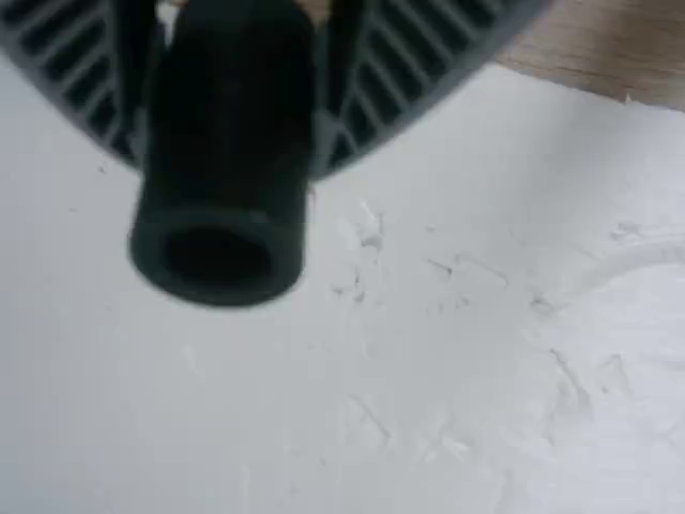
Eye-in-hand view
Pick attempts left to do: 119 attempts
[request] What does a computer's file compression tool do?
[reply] It makes files take up less storage space by encoding their data more efficiently.
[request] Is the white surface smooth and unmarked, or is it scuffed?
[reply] The white surface is scuffed, with scratches and marks on it.
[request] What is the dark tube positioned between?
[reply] The dark tube is between two ribbed gripper fingers.
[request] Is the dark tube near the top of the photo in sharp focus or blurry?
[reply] Blurry
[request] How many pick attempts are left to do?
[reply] There are 119 attempts left to do.
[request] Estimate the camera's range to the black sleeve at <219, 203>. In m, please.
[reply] Around 0.07 m
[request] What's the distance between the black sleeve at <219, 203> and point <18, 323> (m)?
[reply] Around 0.21 m
